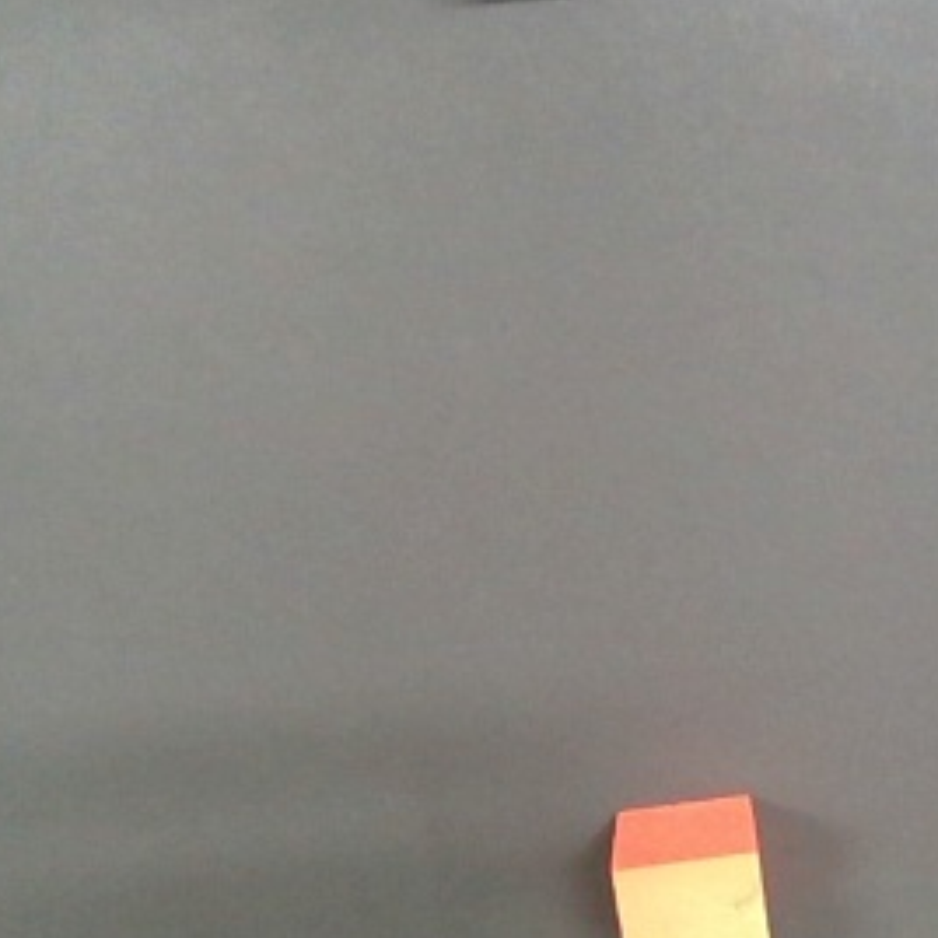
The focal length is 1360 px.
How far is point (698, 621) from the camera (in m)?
0.584
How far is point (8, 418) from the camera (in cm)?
57.2
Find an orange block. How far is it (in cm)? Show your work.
Pixel: (687, 859)
Edge pixels: (616, 910), (762, 891)
Apparent size = √((762 − 616)² + (910 − 891)²) = 147 px
True size ≈ 6.0 cm
Depth = focal length × true size / apparent size = 1360 × 6.0 / 147 = 55.5 cm
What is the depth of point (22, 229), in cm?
55.2
